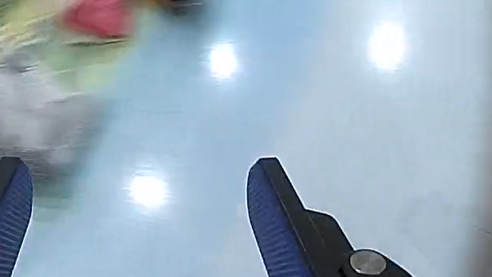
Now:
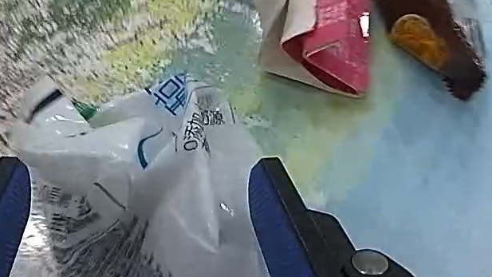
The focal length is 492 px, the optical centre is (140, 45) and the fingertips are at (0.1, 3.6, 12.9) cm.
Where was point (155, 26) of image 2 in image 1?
[8, 40]
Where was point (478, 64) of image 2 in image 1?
out of view
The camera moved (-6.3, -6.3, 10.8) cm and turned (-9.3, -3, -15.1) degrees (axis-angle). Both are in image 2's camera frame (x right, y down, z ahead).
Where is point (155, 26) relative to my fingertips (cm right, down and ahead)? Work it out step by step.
In image 1: (8, 40)
Lens distortion: small
Corrected for the turn = (8, 40) rotated by (9.3, 3, 15.1) degrees = (49, -71)
Shift in x = 49 - 155 = -106 px
Pixels from centre = 49 - 140 = -91 px
Depth = (focal length * move right - pixels from centre * move ahead) / shift = (492 * (-6.3) - (-91) * 10.8) / (-106) = (-3099.6 - (-982.8)) / (-106) = -2116.8 / (-106) = 20.0 cm
Right of the camera = (x - centre x) * depth / focal length = (155 - 140) * 20.0 / 492 = 0.6 cm
Down from the camera = (y - centre y) * depth / focal length = (26 - 45) * 20.0 / 492 = -0.8 cm
Offset = (right, down, depth) - fingertips = (0.6, -0.8, 20.0) - (0.1, 3.6, 12.9) = (0.5, -4.4, 7.1) cm
Between the fingers? no
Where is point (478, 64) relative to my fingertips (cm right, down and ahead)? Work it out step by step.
In image 1: out of view, so can't triangulate
Depth: about 13.4 cm
Right of the camera: about 11.2 cm
Down from the camera: about 0.6 cm
Offset = (right, down, depth) - fingertips = (11.2, 0.6, 13.4) - (0.1, 3.6, 12.9) = (11.1, -3.0, 0.5) cm
Between the fingers? no
